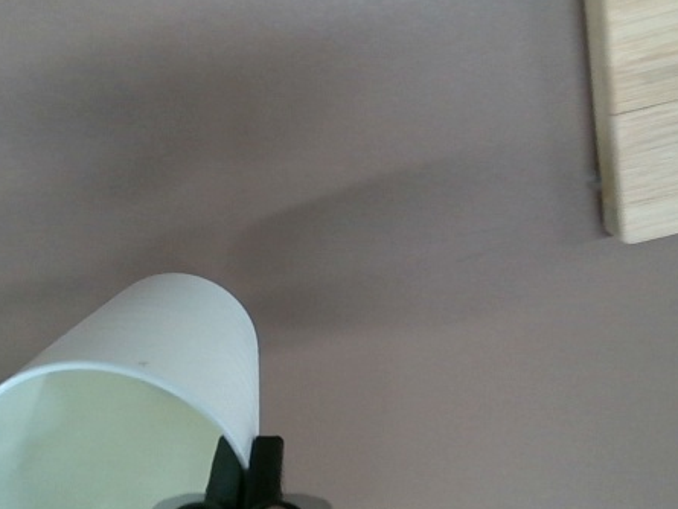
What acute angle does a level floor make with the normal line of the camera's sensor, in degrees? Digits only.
68
